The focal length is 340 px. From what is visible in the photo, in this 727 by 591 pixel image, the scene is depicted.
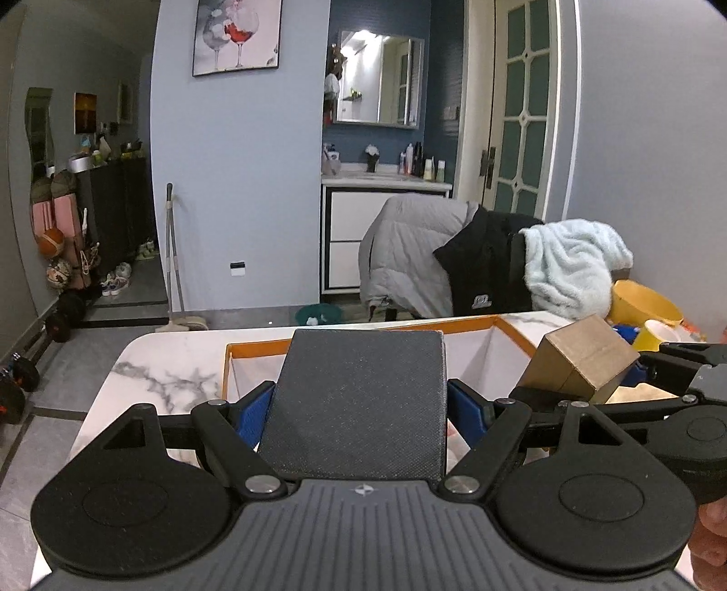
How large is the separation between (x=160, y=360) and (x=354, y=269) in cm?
164.1

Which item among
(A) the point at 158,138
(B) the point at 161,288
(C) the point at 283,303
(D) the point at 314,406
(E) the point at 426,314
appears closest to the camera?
(D) the point at 314,406

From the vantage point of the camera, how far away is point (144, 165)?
2647mm

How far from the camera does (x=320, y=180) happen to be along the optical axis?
169.3 cm

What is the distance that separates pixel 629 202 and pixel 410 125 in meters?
1.706

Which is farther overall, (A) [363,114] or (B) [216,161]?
(A) [363,114]

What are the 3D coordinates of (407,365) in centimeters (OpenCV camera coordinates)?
(1.7, 2.4, 13.5)

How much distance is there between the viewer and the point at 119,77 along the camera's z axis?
2.203 metres

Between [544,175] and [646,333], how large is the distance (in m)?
0.942

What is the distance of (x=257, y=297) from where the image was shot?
75.22 inches

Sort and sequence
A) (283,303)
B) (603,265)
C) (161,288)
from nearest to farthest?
(603,265), (283,303), (161,288)

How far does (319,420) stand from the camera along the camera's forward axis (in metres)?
0.120

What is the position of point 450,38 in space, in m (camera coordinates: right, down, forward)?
(0.547, -1.707, 1.626)

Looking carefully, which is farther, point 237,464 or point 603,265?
point 603,265

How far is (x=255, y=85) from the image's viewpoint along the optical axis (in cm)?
136.0

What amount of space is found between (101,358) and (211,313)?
0.743 metres

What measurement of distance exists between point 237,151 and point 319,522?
1.775 meters

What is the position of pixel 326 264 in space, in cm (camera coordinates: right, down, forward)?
(-23.0, -24.4, 198.2)

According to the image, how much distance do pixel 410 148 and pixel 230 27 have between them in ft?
4.769

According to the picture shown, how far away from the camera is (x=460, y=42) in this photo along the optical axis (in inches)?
60.68

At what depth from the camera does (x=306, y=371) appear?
0.138m

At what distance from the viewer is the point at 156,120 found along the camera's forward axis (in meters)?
1.301

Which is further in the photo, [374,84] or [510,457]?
[374,84]
